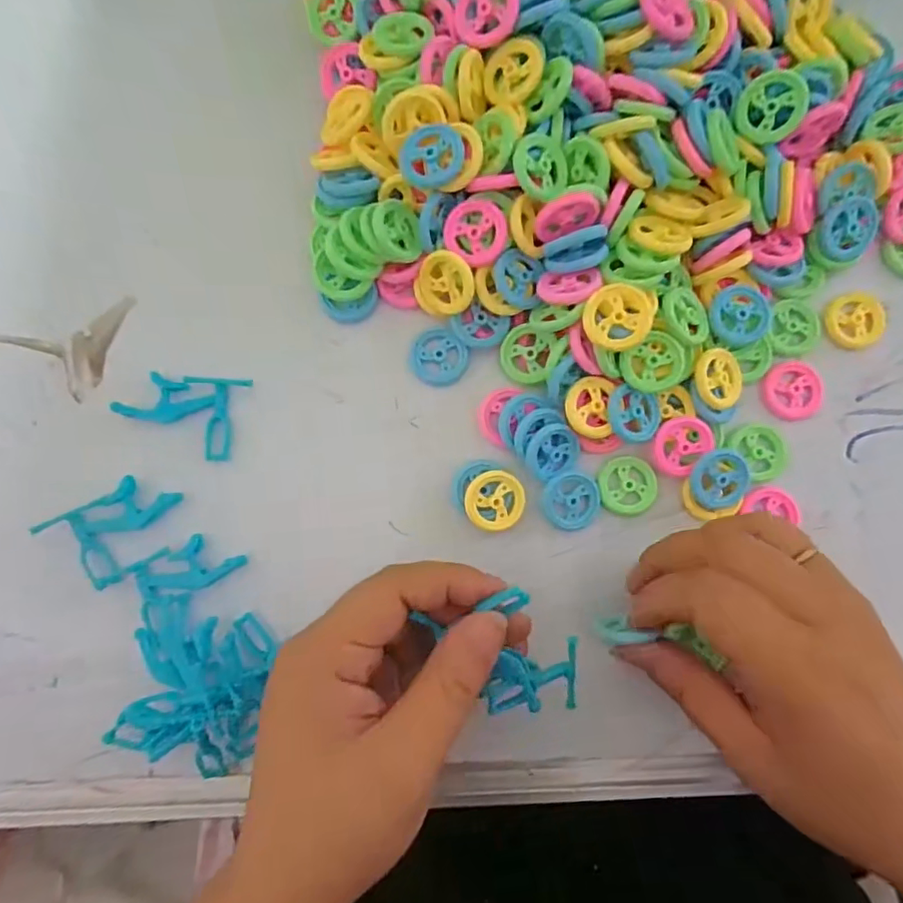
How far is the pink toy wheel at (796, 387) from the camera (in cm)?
28.5
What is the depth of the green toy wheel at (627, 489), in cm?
27.7
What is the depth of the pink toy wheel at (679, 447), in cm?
27.4
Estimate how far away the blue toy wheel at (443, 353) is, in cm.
28.2
